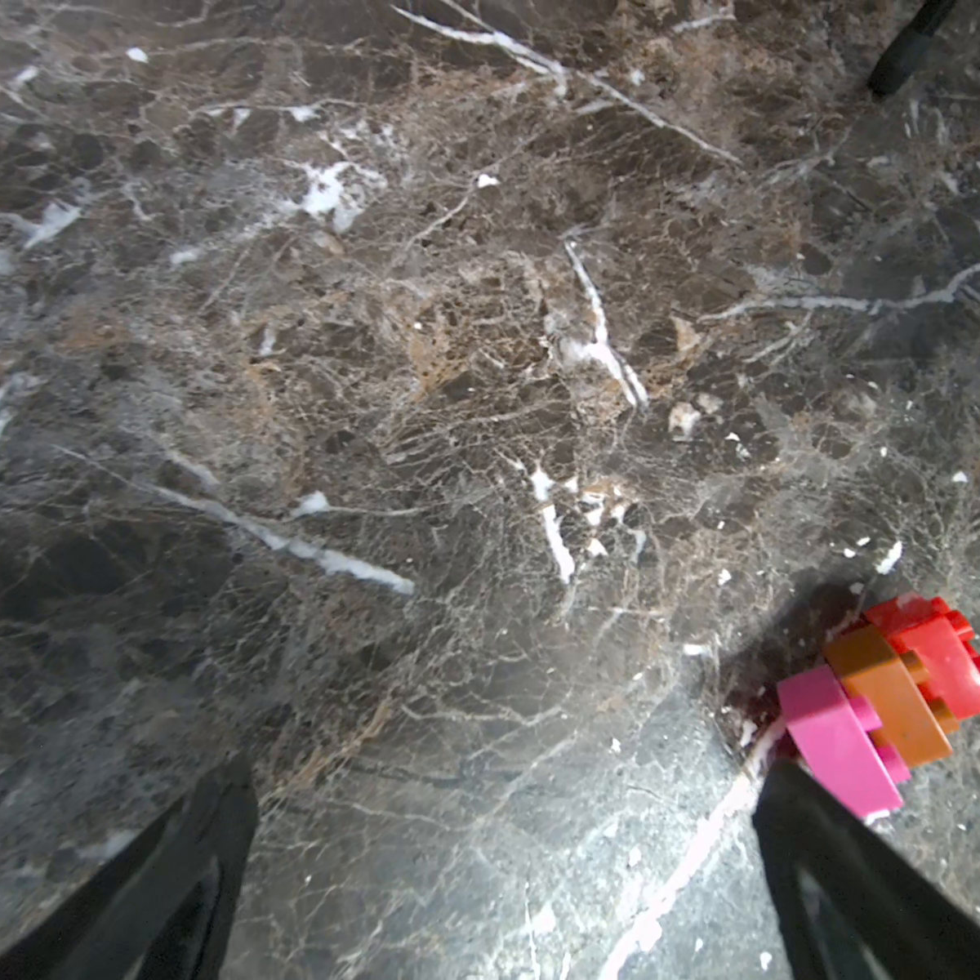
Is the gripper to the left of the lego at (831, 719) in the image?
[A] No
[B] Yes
B
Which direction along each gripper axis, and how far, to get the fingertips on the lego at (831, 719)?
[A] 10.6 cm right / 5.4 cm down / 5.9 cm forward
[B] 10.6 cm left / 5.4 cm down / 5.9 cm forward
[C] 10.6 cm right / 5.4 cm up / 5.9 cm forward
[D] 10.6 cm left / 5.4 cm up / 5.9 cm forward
A
